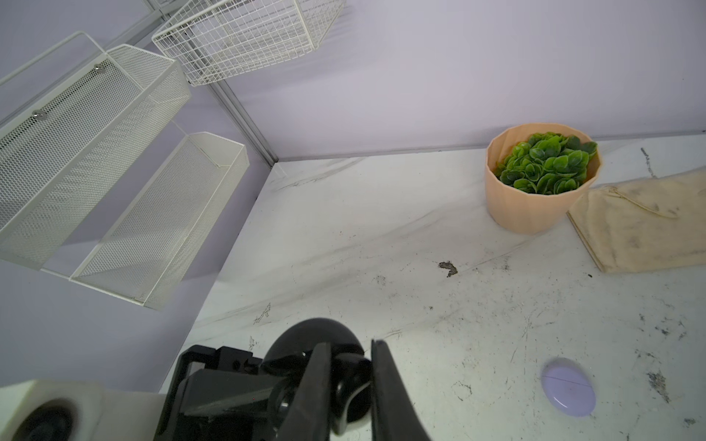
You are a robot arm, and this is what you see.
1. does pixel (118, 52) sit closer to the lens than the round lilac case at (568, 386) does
No.
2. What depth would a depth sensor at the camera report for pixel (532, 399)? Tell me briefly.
About 31.4 cm.
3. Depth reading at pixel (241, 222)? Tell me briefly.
Pixel (241, 222) sits about 71.3 cm away.
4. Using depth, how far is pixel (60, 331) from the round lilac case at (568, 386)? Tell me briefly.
My estimate is 73.4 cm.
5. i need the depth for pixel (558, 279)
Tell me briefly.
The camera is 37.4 cm from pixel (558, 279).
